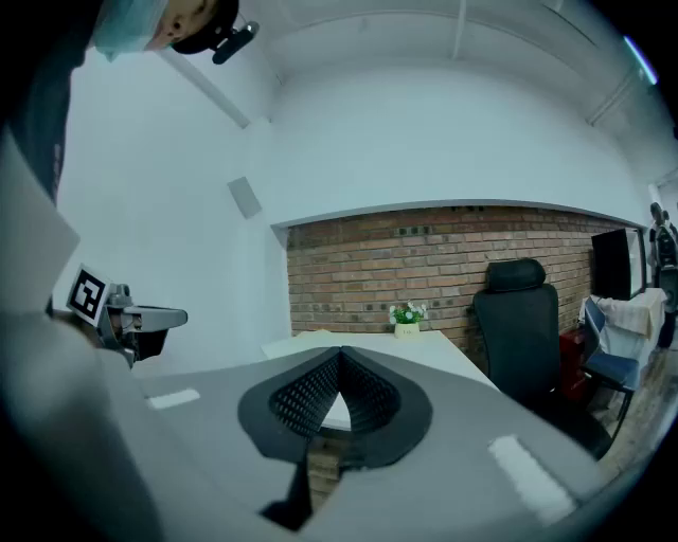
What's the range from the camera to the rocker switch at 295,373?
There isn't a rocker switch in this view.
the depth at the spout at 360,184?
The camera can't see the spout from here.
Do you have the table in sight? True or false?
True
